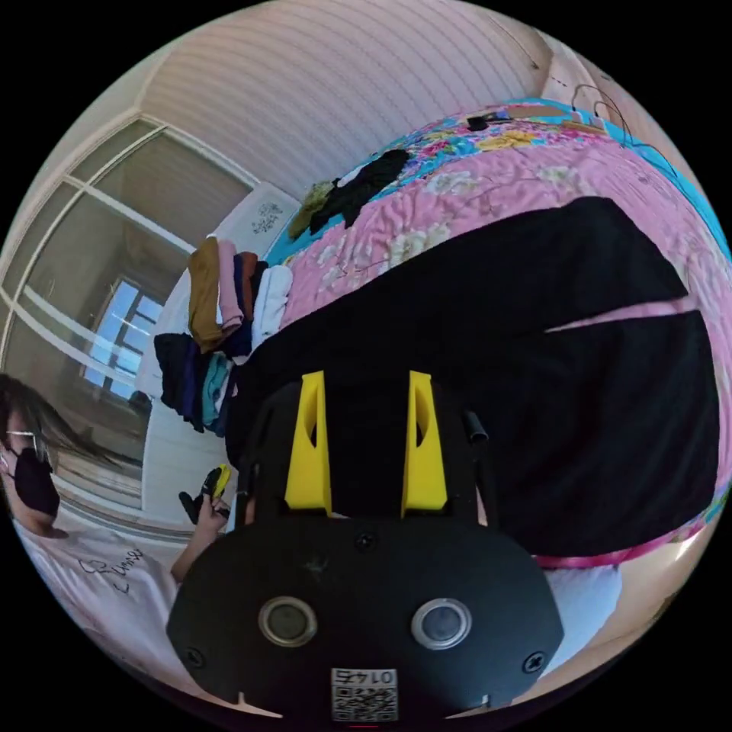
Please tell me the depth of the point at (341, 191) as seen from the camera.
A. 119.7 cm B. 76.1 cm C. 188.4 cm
B. 76.1 cm
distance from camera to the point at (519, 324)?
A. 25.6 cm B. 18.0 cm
B. 18.0 cm
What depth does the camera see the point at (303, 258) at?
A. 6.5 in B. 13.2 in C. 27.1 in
C. 27.1 in
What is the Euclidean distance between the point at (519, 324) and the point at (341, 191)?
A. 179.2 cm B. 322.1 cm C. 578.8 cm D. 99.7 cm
D. 99.7 cm
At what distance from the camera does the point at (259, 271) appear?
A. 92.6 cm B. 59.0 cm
B. 59.0 cm
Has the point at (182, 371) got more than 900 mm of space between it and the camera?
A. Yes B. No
B. No
